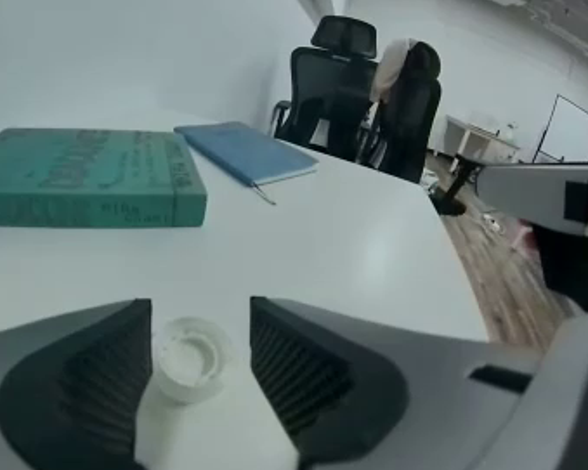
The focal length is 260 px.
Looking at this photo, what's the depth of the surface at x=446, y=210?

approximately 1.392 m

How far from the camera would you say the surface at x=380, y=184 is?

approximately 0.460 m

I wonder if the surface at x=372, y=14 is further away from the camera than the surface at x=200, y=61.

yes

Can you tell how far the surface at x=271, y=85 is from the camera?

approximately 1.389 m

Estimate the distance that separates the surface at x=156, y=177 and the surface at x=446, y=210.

approximately 1.503 m

